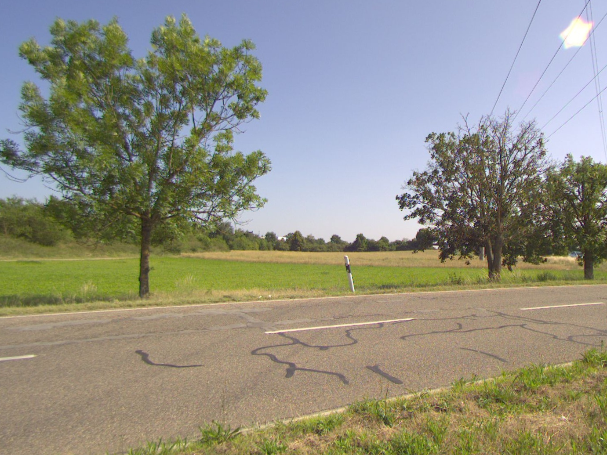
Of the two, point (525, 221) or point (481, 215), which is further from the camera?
point (525, 221)

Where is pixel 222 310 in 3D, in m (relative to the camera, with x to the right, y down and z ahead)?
(-1.56, 1.56, 8.60)

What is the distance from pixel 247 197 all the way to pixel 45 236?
53490 millimetres

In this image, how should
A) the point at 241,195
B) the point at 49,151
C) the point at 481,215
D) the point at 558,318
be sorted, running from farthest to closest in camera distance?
the point at 481,215 → the point at 241,195 → the point at 49,151 → the point at 558,318

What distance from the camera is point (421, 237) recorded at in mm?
17529

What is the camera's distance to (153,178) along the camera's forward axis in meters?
13.8

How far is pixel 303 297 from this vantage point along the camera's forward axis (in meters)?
10.4

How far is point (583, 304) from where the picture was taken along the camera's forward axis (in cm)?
942

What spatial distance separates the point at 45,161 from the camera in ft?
33.9

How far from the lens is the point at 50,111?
33.3 feet

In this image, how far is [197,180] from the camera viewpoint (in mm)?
13526

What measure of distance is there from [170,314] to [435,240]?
11713mm

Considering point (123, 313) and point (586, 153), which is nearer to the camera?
point (123, 313)

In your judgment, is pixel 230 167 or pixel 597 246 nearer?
pixel 230 167

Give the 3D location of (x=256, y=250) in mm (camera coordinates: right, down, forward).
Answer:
(-7641, 3712, 72099)

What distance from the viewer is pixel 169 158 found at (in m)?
12.4

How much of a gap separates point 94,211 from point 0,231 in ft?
176

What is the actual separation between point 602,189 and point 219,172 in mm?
16197

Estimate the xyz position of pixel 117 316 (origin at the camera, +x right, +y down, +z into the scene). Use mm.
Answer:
(-3278, 1533, 8037)

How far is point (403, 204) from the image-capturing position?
18.5 metres

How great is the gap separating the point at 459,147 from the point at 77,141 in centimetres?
1472

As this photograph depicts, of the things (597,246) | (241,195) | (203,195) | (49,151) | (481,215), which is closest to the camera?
(49,151)

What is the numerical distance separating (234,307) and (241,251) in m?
59.0
